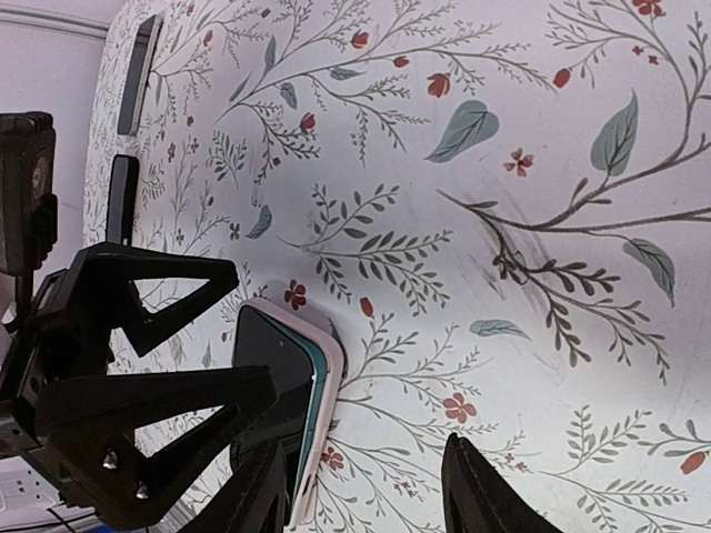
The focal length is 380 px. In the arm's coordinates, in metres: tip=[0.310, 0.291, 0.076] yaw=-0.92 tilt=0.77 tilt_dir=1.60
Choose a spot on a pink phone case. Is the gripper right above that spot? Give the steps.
Pink phone case: pixel (302, 510)
Spot straight below the gripper: (464, 385)
Gap right in the picture: about -0.100 m
Gap up in the picture: about -0.108 m
Picture right, in the arm's axes = (cos(yaw), sin(yaw)) = (cos(-0.92), sin(-0.92)) = (0.606, -0.796)
Picture up, in the arm's axes = (-sin(yaw), cos(yaw)) = (0.796, 0.606)
Move = gap right * picture right + gap up * picture up = -0.100 * (0.606, -0.796) + (-0.108) * (0.796, 0.606) = (-0.147, 0.014) m
Target = tip + move = (0.310, 0.291) + (-0.147, 0.014) = (0.163, 0.305) m
Length of the move = sqrt((-0.147)^2 + 0.014^2) = 0.148 m
Lined up (within 0.02 m)? 0.148 >= 0.02, so no
